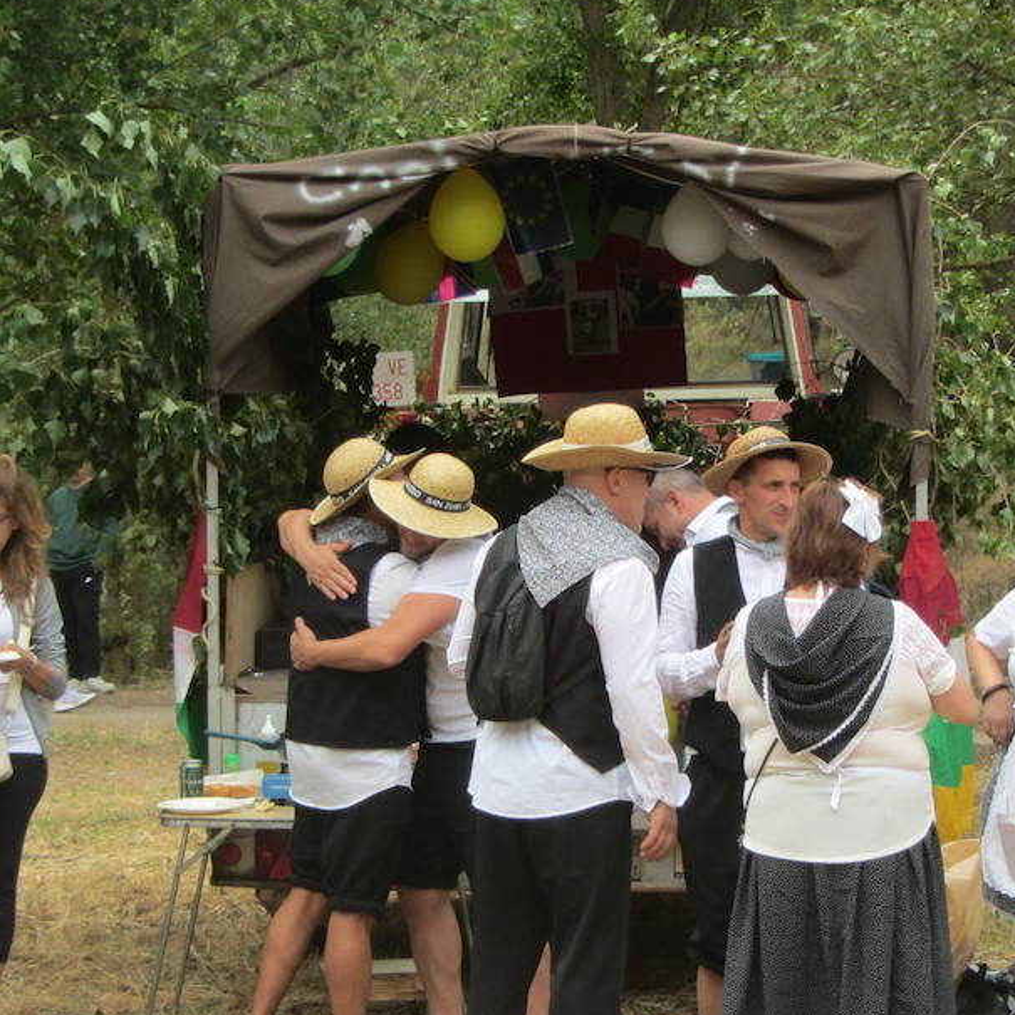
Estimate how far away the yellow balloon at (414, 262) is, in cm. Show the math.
Endpoints: (410, 220), (410, 305)
Physical span ≈ 29.0 cm
Span in pixels = 305 − 220 = 85 px
Focal length ≈ 2230 px
Depth = focal length × physical span ÷ span in pixels = 2230 × 29.0 ÷ 85 = 760.8 cm
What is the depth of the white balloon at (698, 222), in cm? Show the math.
Endpoints: (693, 187), (693, 267)
Physical span ≈ 27.0 cm
Span in pixels = 267 − 187 = 80 px
Depth = focal length × physical span ÷ span in pixels = 2230 × 27.0 ÷ 80 = 752.6 cm
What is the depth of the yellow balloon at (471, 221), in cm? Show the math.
Endpoints: (465, 167), (465, 263)
Physical span ≈ 30.8 cm
Span in pixels = 263 − 167 = 96 px
Depth = focal length × physical span ÷ span in pixels = 2230 × 30.8 ÷ 96 = 715.5 cm
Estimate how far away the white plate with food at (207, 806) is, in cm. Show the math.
Endpoints: (158, 806), (256, 803)
Physical span ≈ 28.0 cm
Span in pixels = √((256 − 158)² + (806 − 803)²) = 98 px
Depth = focal length × physical span ÷ span in pixels = 2230 × 28.0 ÷ 98 = 637.1 cm
